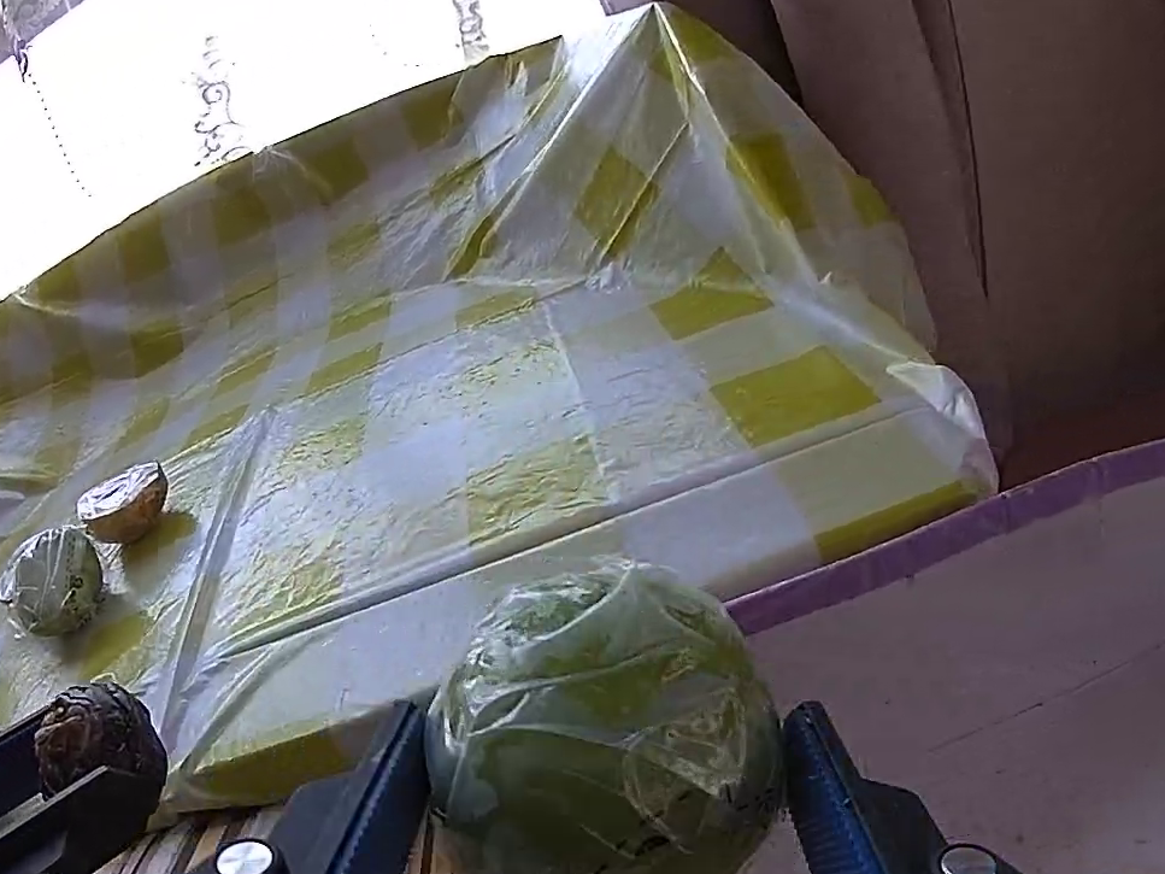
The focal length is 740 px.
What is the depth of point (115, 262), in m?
0.613
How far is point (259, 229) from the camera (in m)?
0.648
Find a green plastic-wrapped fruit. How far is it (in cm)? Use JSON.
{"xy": [601, 761], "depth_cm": 9.4}
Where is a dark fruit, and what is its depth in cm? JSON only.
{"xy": [101, 728], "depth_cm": 13.2}
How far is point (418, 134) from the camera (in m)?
0.644
